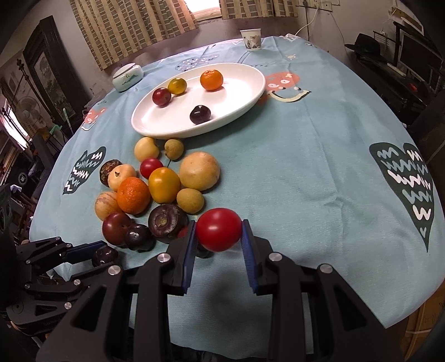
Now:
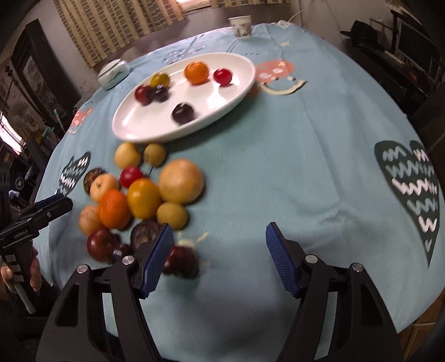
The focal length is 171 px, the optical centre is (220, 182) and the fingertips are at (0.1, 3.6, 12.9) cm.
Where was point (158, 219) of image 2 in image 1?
[177, 202]
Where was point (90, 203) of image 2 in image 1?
[104, 192]
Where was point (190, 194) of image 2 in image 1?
[209, 181]
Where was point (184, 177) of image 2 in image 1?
[204, 165]
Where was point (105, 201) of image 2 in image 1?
[125, 186]
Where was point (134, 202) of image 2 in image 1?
[155, 187]
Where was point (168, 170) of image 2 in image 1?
[188, 160]
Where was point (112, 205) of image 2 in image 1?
[132, 190]
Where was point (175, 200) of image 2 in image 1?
[194, 186]
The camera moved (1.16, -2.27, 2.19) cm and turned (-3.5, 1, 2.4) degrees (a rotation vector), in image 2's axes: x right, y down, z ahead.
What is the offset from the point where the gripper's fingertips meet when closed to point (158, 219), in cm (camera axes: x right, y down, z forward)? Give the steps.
Same point in image 1: (177, 202)
Lens distortion: small
Corrected for the turn = (177, 202) rotated by (3.5, -1, -2.4) degrees = (175, 193)
Disparity in y = 193 − 219 = -26 px
Pixels from centre = 193 − 182 = 11 px
Depth = (focal length × move down − pixels from centre × move ahead) / disparity = (171 × (-2.27) − 11 × 2.19) / (-26) = (-388.17 − 24.09) / (-26) = -412.26 / (-26) = 15.9 cm
Right of the camera ≈ -6.1 cm
Down from the camera ≈ 3.7 cm
Offset = (right, down, depth) − fingertips = (-6.1, 3.7, 15.9) − (0.1, 3.6, 12.9) = (-6.2, 0.1, 3.0) cm
Between the fingers? no
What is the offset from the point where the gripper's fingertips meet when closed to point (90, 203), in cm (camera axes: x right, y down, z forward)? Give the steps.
Same point in image 1: (104, 192)
Lens distortion: too large to triangulate
Depth by eye ≈ 20.7 cm
Right of the camera ≈ -20.1 cm
Down from the camera ≈ 3.3 cm
Offset = (right, down, depth) − fingertips = (-20.1, 3.3, 20.7) − (0.1, 3.6, 12.9) = (-20.2, -0.3, 7.8) cm
Between the fingers? no
